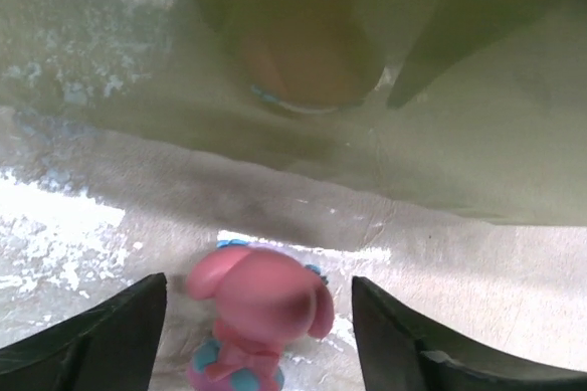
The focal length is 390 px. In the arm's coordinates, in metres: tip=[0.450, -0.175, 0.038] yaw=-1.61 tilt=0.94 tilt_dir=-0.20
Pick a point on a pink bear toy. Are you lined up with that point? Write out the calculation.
Pink bear toy: at (273, 302)
Spot straight below the gripper: (257, 280)
Gap right in the picture ≈ 0.003 m
Gap up in the picture ≈ -0.006 m
Picture right, in the arm's axes = (cos(yaw), sin(yaw)) = (cos(-1.61), sin(-1.61)) = (-0.039, -0.999)
Picture up, in the arm's axes = (-sin(yaw), cos(yaw)) = (0.999, -0.039)
Move = gap right · picture right + gap up · picture up = 0.003 · (-0.039, -0.999) + (-0.006) · (0.999, -0.039) = (-0.006, -0.003) m
New position = tip + move = (0.450, -0.175) + (-0.006, -0.003) = (0.444, -0.178) m
Distance to move = √((-0.006)² + (-0.003)²) = 0.007 m
Lined up (within 0.02 m)? 0.007 < 0.02, so yes
